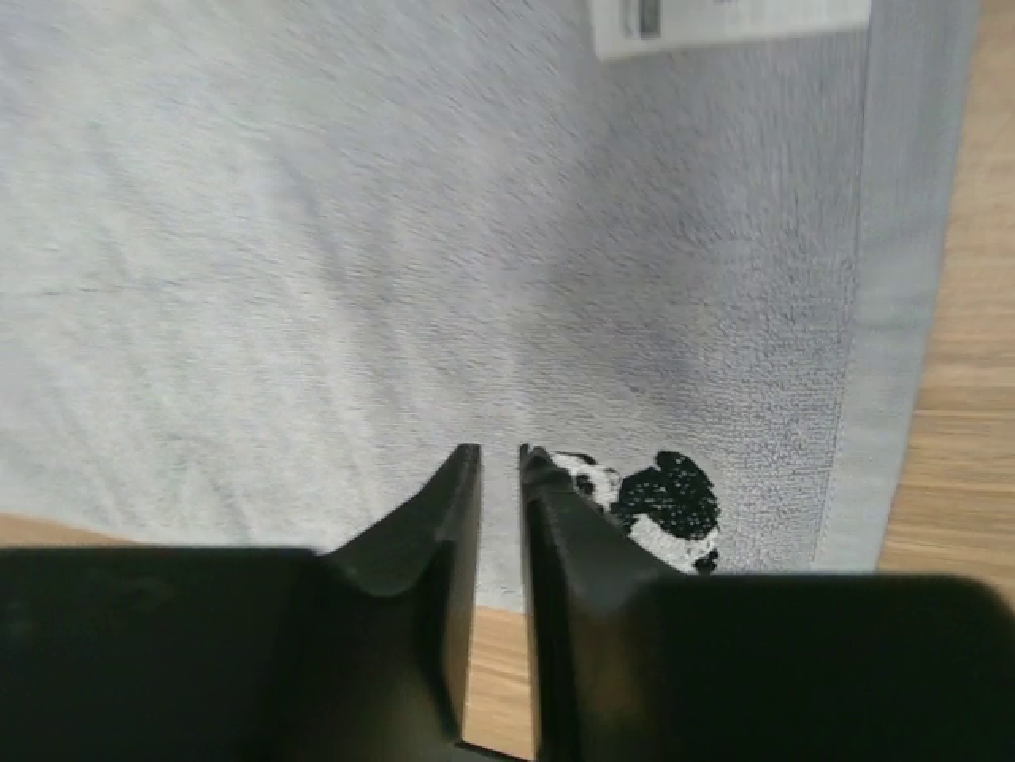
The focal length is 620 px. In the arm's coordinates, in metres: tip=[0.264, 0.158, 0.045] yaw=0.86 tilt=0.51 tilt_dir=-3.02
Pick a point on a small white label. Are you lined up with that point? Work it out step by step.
Small white label: pixel (628, 27)
Where the gripper would land: (549, 382)
Offset right in the image ≈ 0.014 m
Offset up in the image ≈ 0.090 m
Image right, in the arm's axes = (cos(yaw), sin(yaw)) = (cos(0.86), sin(0.86)) = (0.652, 0.758)
Image up, in the arm's axes = (-sin(yaw), cos(yaw)) = (-0.758, 0.652)
Move = offset right × image right + offset up × image up = 0.014 × (0.652, 0.758) + 0.090 × (-0.758, 0.652) = (-0.059, 0.069) m
Target = tip + move = (0.264, 0.158) + (-0.059, 0.069) = (0.205, 0.227) m
Length of the move = √((-0.059)² + 0.069²) = 0.091 m
Lined up (within 0.02 m)? 0.091 ≥ 0.02, so no
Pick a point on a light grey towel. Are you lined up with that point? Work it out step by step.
Light grey towel: pixel (325, 242)
Where the gripper would land: (549, 382)
Offset right in the image ≈ -0.071 m
Offset up in the image ≈ 0.033 m
Image right, in the arm's axes = (cos(yaw), sin(yaw)) = (cos(0.86), sin(0.86)) = (0.652, 0.758)
Image up, in the arm's axes = (-sin(yaw), cos(yaw)) = (-0.758, 0.652)
Move = offset right × image right + offset up × image up = -0.071 × (0.652, 0.758) + 0.033 × (-0.758, 0.652) = (-0.071, -0.032) m
Target = tip + move = (0.264, 0.158) + (-0.071, -0.032) = (0.193, 0.126) m
Length of the move = √((-0.071)² + (-0.032)²) = 0.078 m
Lined up (within 0.02 m)? 0.078 ≥ 0.02, so no
